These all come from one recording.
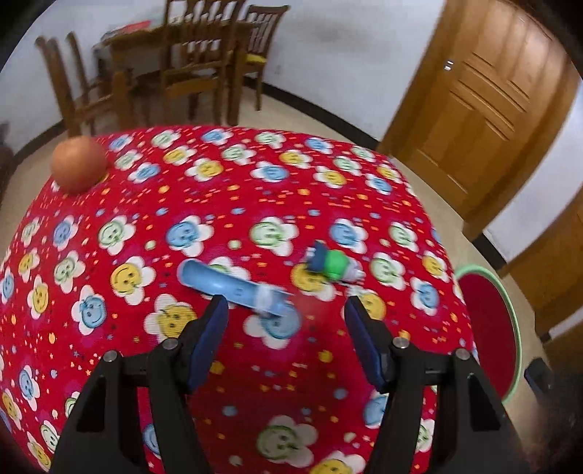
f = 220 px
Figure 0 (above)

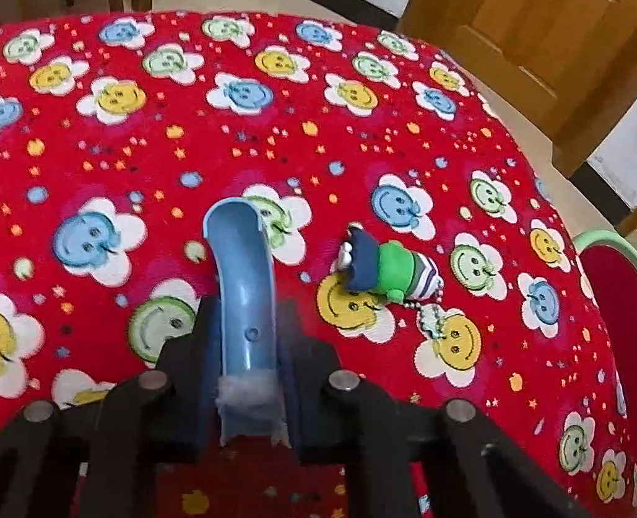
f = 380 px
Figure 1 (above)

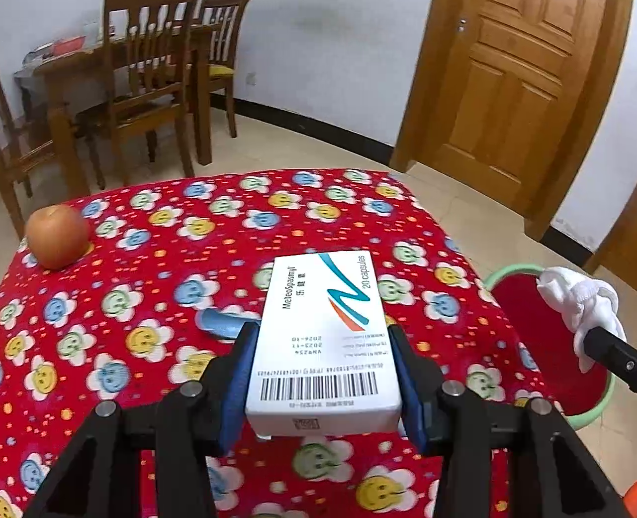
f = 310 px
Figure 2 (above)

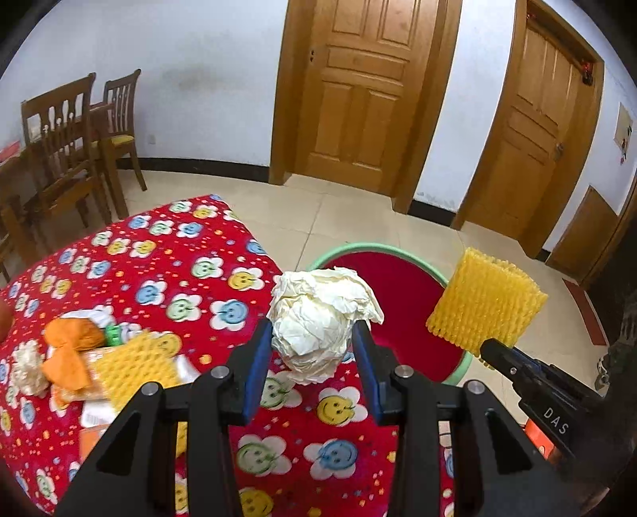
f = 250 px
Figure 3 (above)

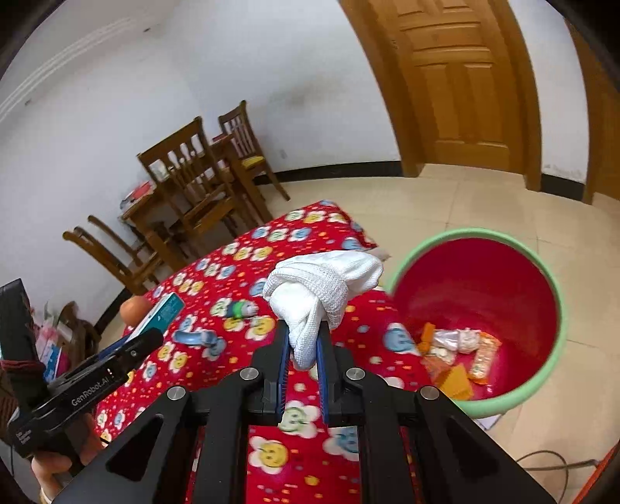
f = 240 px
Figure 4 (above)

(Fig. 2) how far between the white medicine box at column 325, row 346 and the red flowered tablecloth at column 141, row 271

roughly 0.231 meters

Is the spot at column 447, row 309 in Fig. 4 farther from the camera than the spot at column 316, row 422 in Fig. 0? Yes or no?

yes

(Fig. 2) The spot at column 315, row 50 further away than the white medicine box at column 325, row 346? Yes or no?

yes

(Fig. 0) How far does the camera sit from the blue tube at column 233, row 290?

roughly 0.144 meters

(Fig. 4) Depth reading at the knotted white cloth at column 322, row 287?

roughly 0.125 meters

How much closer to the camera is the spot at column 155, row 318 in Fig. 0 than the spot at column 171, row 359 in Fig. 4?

0.175 meters

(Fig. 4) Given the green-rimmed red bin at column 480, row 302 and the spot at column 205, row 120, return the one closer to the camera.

the green-rimmed red bin at column 480, row 302

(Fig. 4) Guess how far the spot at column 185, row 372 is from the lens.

roughly 0.274 meters

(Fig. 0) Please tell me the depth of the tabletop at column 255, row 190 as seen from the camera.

roughly 0.217 meters

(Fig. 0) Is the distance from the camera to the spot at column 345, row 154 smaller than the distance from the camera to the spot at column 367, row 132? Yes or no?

yes

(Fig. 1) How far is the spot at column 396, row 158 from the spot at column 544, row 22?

roughly 1.622 meters

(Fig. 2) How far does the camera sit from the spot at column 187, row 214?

roughly 0.324 meters

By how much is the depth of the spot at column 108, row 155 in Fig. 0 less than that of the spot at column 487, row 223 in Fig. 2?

1.226 meters

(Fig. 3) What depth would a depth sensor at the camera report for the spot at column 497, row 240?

roughly 1.579 meters

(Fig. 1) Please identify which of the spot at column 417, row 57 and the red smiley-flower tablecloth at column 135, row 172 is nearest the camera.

the red smiley-flower tablecloth at column 135, row 172

